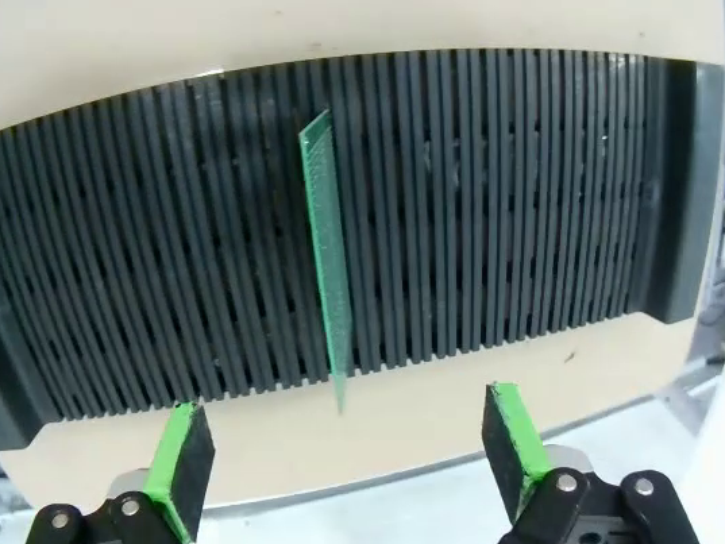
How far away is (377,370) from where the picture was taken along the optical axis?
0.282m

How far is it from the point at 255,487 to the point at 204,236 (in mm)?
202

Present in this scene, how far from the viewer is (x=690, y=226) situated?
0.852 ft

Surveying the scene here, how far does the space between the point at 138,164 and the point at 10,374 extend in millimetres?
147

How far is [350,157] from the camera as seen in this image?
23.3 centimetres

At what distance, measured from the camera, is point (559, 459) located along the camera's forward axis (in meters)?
0.098

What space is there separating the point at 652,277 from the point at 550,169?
116 mm

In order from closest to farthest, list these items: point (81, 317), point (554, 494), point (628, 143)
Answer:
point (554, 494)
point (81, 317)
point (628, 143)

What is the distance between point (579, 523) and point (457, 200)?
0.192 metres

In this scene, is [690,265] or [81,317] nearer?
[81,317]

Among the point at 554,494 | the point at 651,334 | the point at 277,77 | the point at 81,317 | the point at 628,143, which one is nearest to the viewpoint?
the point at 554,494

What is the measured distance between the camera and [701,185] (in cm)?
25.0

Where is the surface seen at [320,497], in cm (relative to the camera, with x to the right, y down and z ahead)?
(-14.2, 75.3, 151.2)

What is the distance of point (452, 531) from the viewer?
53.89 inches

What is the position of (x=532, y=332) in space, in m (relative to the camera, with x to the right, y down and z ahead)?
(0.108, 0.038, 0.296)

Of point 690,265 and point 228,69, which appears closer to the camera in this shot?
point 228,69

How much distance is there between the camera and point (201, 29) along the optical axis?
8.35 inches

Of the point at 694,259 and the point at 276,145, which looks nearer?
the point at 276,145

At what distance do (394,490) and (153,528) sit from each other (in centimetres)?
161.4

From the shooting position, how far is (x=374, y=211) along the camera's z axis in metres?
0.246

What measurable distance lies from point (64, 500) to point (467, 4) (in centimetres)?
44.2

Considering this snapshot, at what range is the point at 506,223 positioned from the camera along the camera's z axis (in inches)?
10.31

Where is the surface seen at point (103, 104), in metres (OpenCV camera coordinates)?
(-0.121, -0.078, 0.197)
